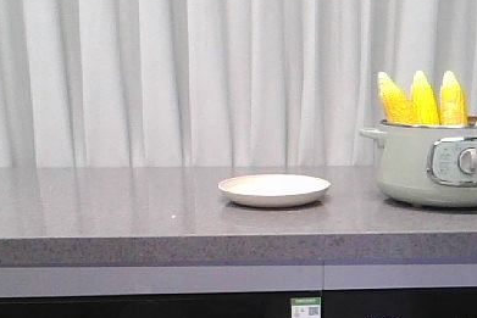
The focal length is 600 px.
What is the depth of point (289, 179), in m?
1.134
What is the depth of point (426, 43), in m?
1.382
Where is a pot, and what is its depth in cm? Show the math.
Position in the image: (469, 165)
Opposite edges: (450, 126), (450, 206)
Size in the image = 206 - 126 = 80 px
Actual size ≈ 12.2 cm
Depth = focal length × actual size / size in the image = 600 × 12.2 / 80 = 91.5 cm
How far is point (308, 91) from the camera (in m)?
1.411
